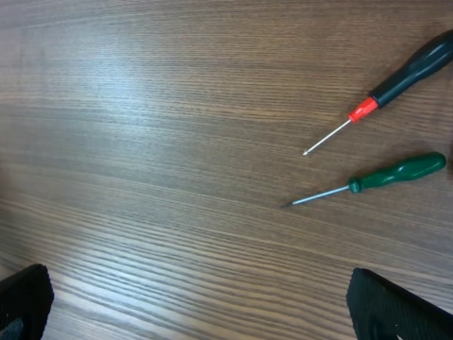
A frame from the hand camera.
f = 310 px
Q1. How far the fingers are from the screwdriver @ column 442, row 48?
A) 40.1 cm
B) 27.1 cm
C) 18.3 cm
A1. B

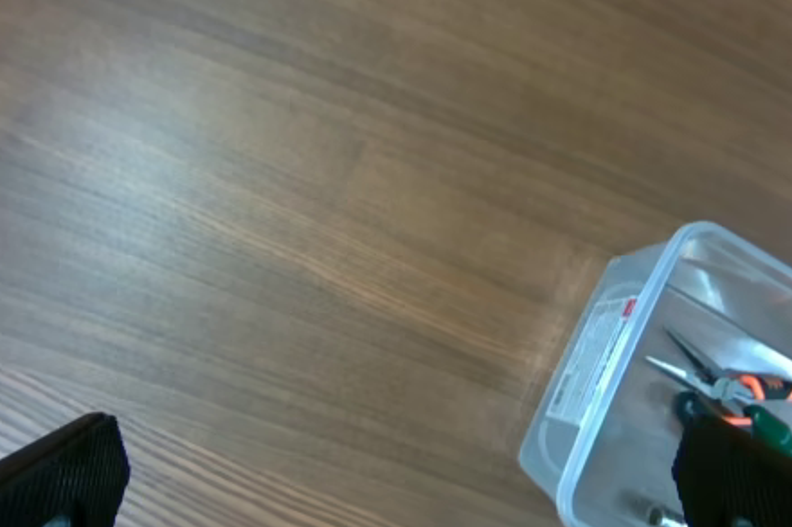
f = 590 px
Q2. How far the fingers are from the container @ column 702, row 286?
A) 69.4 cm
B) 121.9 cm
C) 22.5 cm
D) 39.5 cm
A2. D

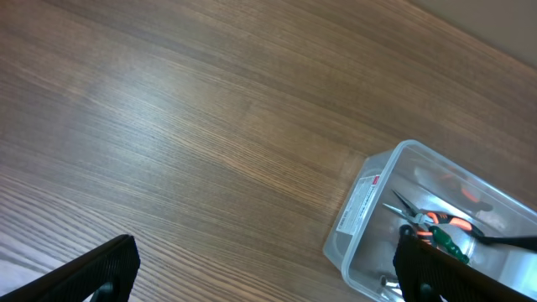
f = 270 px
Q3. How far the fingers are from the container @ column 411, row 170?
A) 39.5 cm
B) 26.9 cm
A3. A

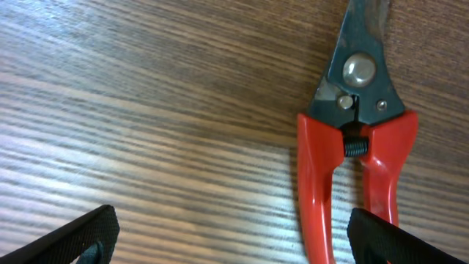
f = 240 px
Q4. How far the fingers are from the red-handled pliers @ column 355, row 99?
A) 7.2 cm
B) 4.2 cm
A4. A

